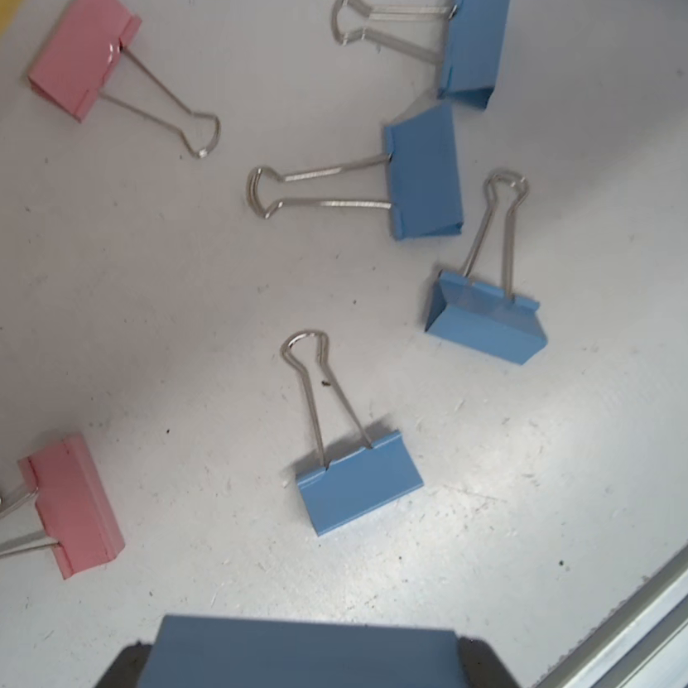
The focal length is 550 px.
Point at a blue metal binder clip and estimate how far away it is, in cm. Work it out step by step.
Location: (420, 141)
Opposite edges: (247, 190), (457, 168)
Span in pixels = √((457 − 247)² + (190 − 168)²) = 211 px
Real span ≈ 9.4 cm
Depth = focal length × real span ÷ span in pixels = 550 × 9.4 ÷ 211 = 24.5 cm
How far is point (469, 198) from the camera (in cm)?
26.0
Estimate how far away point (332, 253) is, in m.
0.254
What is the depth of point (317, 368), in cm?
25.1
